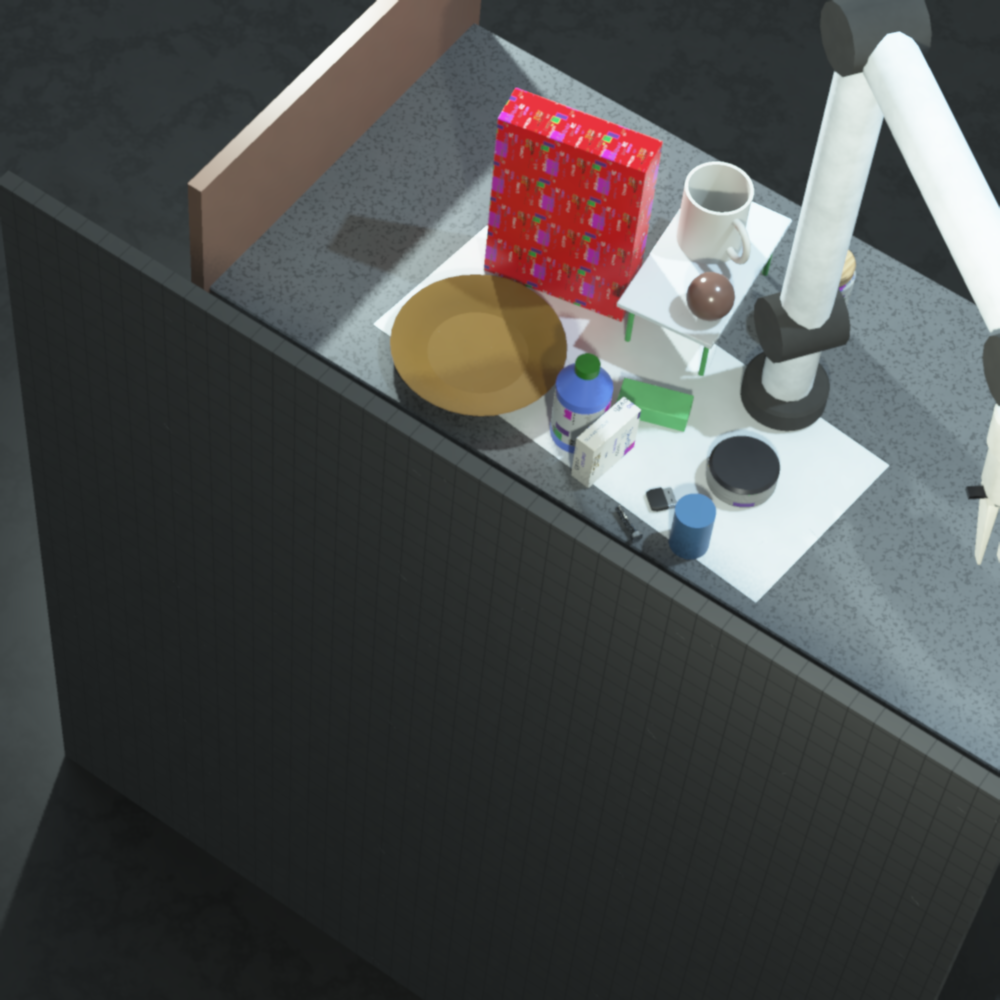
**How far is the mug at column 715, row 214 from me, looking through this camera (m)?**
3.41 metres

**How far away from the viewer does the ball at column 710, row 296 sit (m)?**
3.39 metres

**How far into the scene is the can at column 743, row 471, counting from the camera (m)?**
3.39 metres

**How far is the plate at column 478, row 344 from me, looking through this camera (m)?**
3.50 metres

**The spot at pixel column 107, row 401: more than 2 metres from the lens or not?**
yes

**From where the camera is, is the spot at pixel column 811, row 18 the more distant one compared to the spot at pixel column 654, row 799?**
yes

